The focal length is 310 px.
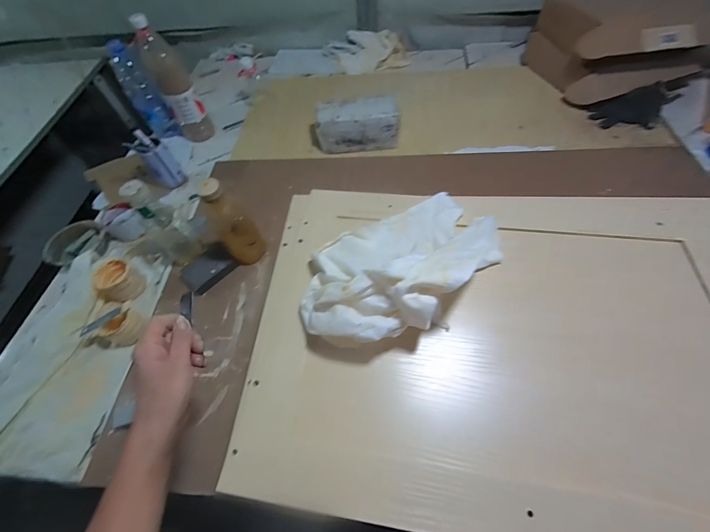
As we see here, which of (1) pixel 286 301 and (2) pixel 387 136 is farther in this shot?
(2) pixel 387 136

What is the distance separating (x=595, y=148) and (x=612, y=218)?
0.518 meters

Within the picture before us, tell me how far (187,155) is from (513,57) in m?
1.144

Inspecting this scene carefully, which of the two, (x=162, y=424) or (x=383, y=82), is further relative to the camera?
(x=383, y=82)

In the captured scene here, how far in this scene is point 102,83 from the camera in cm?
129.2

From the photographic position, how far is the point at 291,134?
36.45 inches

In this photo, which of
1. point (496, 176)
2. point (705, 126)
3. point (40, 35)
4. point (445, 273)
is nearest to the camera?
point (445, 273)

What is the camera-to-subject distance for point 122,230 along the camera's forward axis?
2.560 ft

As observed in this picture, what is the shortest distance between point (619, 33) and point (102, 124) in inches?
82.90

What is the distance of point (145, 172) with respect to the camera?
0.916 m

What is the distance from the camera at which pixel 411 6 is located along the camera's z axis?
3.558ft

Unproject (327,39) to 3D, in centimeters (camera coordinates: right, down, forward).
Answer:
(-10.1, -83.5, 114.7)

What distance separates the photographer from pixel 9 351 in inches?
25.10

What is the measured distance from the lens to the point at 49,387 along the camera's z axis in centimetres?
57.7

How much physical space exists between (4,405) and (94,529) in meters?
0.503

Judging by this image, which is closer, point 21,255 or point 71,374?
point 71,374

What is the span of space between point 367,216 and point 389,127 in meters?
0.447

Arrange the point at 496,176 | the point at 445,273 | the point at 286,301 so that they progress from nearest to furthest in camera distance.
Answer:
the point at 445,273 < the point at 286,301 < the point at 496,176

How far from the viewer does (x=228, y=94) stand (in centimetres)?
109.7

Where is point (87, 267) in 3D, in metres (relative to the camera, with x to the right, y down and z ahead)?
(-0.556, 0.003, 0.650)

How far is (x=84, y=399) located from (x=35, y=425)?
85 millimetres

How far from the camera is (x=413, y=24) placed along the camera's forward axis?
1125mm

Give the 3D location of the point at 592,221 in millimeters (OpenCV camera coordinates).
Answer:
(346, -64, 454)
